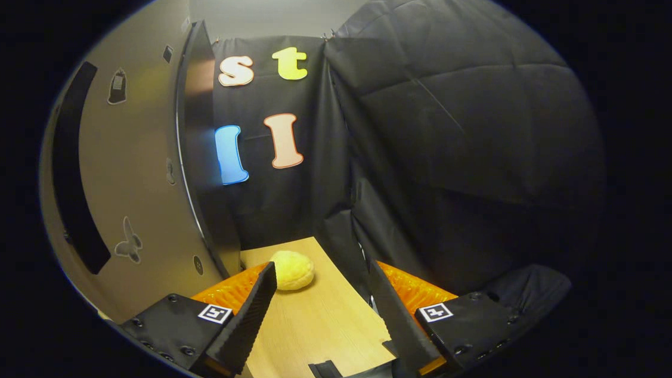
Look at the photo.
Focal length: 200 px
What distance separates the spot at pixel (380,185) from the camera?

approx. 85.7 cm

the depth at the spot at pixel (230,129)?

approx. 70.3 cm

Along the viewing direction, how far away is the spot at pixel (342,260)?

approx. 102.2 cm

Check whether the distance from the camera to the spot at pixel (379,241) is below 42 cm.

no

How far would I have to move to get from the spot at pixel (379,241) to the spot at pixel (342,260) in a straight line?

approx. 27.4 cm

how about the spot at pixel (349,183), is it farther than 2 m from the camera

no

